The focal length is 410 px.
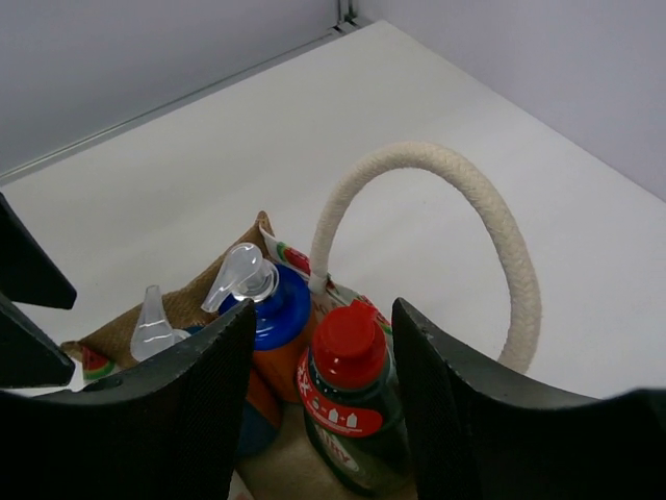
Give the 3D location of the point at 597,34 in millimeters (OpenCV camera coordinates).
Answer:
(259, -214, 394)

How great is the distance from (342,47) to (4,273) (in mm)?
542

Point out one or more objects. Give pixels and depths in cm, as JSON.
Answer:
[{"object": "round green red-capped bottle", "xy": [348, 401], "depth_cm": 16.9}, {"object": "orange blue-capped pump bottle", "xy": [273, 329], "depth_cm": 22.9}]

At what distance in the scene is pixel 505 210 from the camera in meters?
0.133

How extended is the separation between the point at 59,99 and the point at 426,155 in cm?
61.2

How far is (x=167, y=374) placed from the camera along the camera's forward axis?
0.271 ft

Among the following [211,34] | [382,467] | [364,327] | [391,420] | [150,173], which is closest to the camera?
[364,327]

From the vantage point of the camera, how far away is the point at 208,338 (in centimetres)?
10.6

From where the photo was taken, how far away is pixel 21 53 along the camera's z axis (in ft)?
1.660

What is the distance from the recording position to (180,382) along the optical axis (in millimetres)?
79

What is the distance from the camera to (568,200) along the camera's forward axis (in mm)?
431

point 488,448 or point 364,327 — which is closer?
point 488,448

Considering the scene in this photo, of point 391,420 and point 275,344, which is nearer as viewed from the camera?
point 391,420

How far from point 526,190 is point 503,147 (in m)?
0.068

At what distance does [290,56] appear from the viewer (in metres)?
0.672

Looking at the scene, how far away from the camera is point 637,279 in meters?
0.376

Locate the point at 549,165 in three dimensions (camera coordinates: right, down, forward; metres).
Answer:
(0.247, -0.100, 0.460)

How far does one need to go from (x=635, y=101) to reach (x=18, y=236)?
52.5cm
